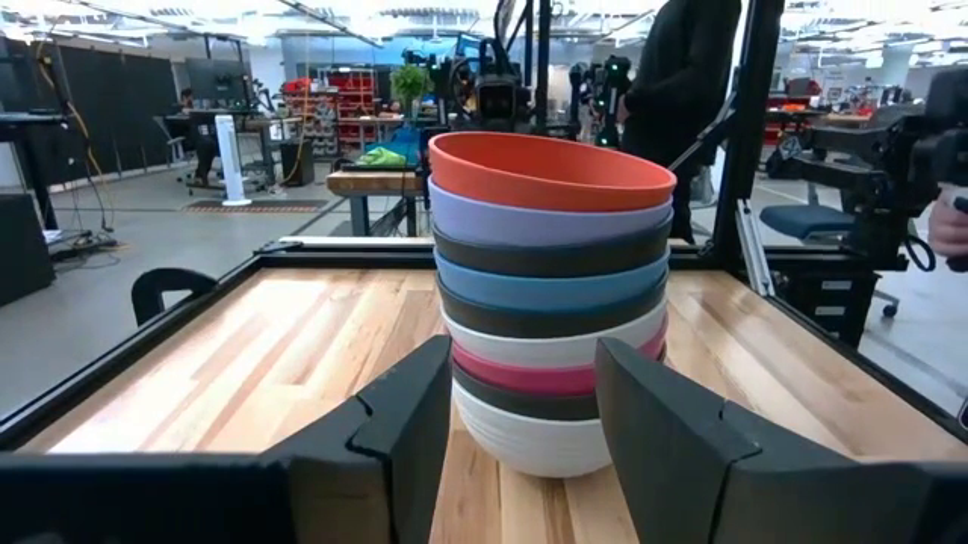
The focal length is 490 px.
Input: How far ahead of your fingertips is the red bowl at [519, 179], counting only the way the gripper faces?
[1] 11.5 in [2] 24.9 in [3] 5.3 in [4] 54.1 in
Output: [3]
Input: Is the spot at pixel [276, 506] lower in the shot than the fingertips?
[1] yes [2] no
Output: [1]
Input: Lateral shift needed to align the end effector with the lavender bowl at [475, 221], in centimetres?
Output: Left by 1.7 cm
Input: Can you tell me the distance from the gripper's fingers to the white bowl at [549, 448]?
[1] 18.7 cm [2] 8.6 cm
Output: [1]
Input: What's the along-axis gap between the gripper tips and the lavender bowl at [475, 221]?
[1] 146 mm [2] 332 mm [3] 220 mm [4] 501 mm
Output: [1]
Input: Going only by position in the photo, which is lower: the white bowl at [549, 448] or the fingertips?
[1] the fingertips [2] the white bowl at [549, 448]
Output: [2]
